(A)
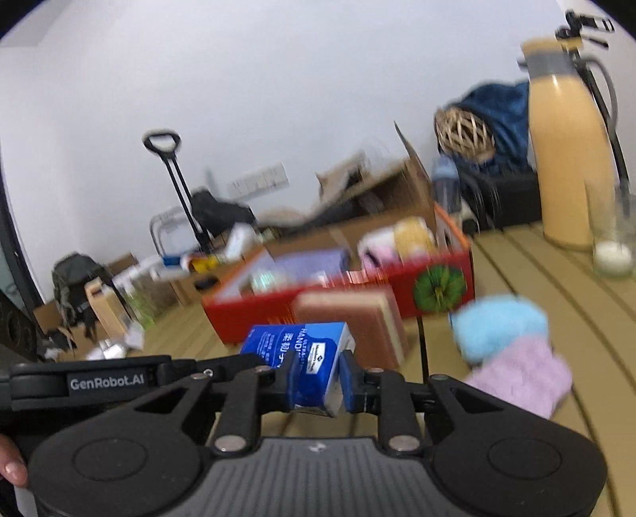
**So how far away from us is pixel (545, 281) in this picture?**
0.278 m

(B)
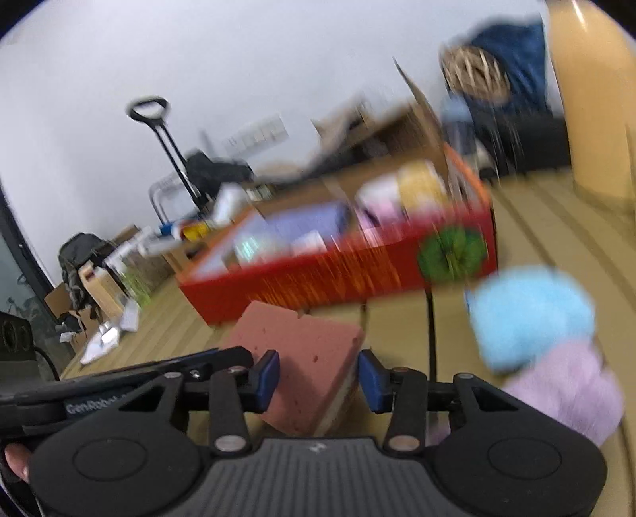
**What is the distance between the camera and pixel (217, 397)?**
0.081 m

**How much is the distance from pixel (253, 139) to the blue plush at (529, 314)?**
1.088 m

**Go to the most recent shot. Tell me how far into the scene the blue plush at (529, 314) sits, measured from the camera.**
0.123 m

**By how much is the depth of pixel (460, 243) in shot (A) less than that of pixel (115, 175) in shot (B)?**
0.887 m

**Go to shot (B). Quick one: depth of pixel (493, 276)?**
0.217 m

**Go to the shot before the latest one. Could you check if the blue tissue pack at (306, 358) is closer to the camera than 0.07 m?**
Nope

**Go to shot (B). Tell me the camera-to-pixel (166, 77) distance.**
0.857 m

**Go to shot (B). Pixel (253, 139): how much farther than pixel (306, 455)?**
0.932 m

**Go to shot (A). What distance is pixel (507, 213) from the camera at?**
0.453 m

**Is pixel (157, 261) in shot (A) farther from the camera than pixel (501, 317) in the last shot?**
Yep

